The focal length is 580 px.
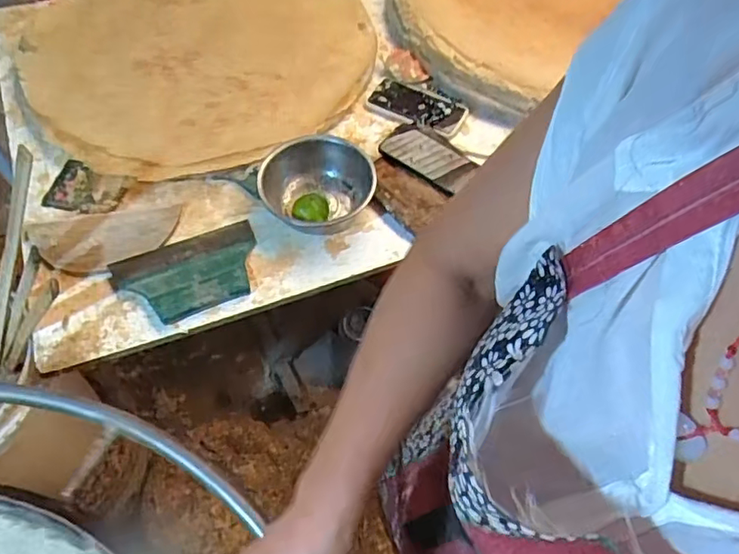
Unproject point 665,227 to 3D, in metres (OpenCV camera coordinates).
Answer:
(0.121, -0.020, 0.239)

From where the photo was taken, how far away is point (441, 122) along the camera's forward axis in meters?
0.959

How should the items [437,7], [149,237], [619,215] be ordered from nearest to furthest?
[619,215] → [149,237] → [437,7]

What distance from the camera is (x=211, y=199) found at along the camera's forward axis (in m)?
0.887

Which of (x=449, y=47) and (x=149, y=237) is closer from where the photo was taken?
(x=149, y=237)

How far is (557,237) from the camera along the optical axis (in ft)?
0.957

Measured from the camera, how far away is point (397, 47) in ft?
3.367

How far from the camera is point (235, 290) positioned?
2.573ft

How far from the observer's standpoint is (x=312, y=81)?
979 mm

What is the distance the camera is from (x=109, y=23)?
107.9cm

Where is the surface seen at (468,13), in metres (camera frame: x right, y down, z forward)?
(0.171, -0.458, 1.011)

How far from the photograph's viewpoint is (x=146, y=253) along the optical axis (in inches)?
32.37

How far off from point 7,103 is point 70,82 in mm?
113

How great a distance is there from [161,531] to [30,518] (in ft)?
2.068

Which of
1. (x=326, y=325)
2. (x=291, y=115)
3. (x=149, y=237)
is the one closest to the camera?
(x=149, y=237)

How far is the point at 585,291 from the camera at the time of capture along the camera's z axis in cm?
27.1

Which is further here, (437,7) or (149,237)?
(437,7)

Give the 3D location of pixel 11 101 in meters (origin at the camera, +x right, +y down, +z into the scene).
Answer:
(-0.604, -0.297, 0.984)

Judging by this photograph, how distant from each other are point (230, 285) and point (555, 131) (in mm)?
569

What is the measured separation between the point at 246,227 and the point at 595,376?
66.9 centimetres

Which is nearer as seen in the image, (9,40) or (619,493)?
(619,493)

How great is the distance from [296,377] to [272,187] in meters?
0.683

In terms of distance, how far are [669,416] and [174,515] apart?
1023mm
